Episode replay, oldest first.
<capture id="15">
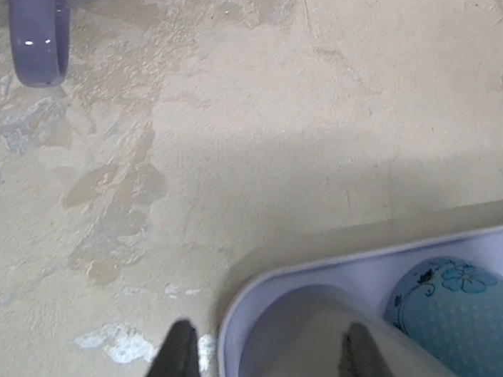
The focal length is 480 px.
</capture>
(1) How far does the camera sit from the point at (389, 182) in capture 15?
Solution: Roughly 28.5 centimetres
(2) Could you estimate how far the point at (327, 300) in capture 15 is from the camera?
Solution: Roughly 25.6 centimetres
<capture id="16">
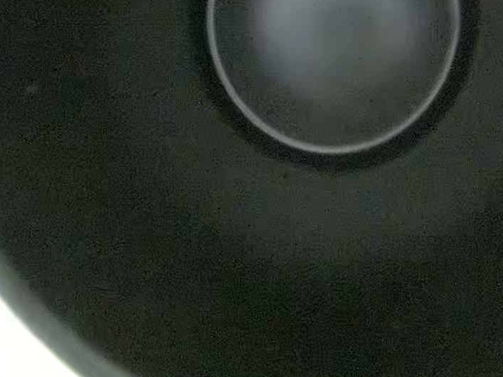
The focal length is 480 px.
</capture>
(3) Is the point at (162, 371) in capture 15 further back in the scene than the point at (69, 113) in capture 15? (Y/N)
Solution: N
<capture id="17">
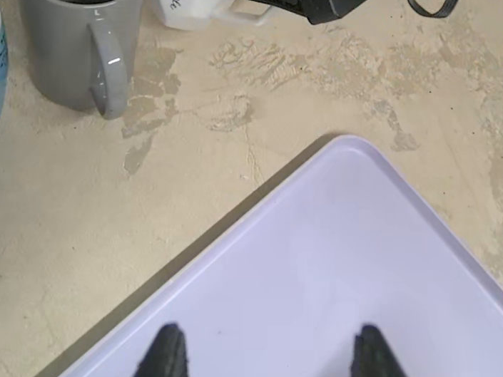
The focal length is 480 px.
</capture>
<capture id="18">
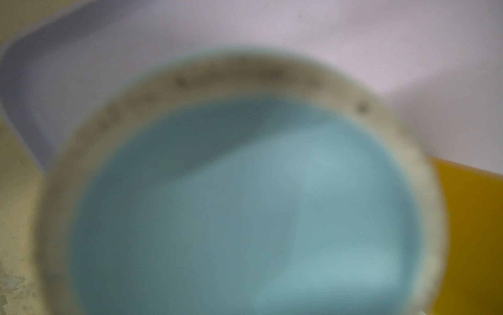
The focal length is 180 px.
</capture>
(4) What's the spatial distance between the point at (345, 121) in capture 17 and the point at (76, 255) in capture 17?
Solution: Roughly 24.5 centimetres
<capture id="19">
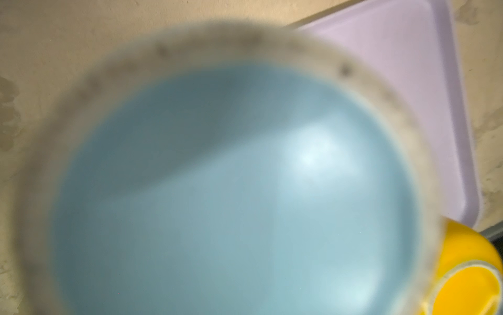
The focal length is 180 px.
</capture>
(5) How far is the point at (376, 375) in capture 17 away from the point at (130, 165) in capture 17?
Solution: Roughly 31.7 centimetres
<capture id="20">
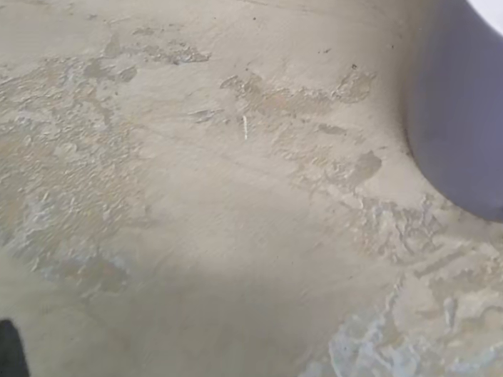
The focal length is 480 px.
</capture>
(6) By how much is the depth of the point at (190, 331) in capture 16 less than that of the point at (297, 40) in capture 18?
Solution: 3.5 centimetres
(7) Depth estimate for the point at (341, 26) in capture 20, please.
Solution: Roughly 24.3 centimetres
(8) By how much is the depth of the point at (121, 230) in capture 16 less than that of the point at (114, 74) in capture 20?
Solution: 14.9 centimetres
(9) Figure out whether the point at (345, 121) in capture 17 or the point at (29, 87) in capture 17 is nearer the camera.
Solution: The point at (29, 87) in capture 17
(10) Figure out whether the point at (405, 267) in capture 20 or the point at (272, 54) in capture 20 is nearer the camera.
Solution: The point at (405, 267) in capture 20
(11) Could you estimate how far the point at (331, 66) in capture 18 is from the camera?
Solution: Roughly 11.3 centimetres
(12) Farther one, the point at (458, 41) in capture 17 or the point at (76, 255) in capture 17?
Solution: The point at (458, 41) in capture 17
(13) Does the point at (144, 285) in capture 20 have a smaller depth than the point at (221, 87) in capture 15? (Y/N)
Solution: Y
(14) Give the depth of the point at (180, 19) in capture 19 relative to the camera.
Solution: Roughly 15.9 centimetres
